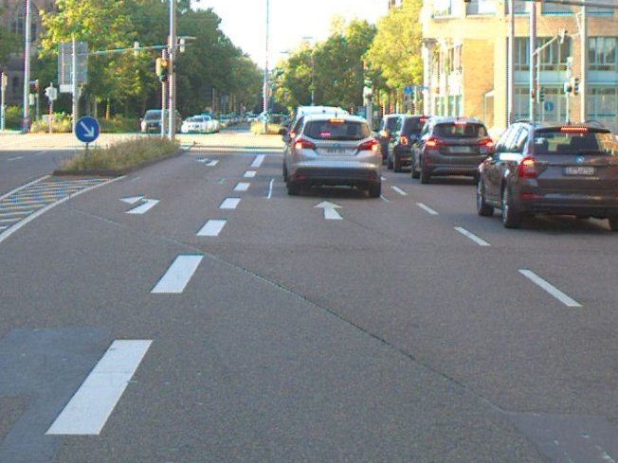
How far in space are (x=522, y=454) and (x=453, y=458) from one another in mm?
380

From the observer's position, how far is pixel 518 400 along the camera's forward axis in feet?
26.9

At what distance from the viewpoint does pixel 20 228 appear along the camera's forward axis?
1903cm

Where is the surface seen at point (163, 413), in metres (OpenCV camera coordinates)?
(-0.71, 0.84, 7.54)

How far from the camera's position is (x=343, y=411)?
7.63 metres

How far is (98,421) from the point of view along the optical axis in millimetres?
7362

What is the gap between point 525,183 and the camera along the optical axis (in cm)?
2098

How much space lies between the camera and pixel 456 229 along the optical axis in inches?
803

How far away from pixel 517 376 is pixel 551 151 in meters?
12.1

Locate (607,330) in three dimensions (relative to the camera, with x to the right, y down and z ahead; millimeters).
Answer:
(2073, 650, 10916)

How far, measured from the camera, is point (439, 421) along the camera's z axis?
754 centimetres

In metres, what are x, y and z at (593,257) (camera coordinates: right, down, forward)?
(3.07, 0.25, 16.84)

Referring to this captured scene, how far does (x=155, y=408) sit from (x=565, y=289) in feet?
21.6

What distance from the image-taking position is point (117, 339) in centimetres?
994

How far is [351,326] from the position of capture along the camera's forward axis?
10848mm

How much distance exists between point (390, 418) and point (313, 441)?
2.16 feet
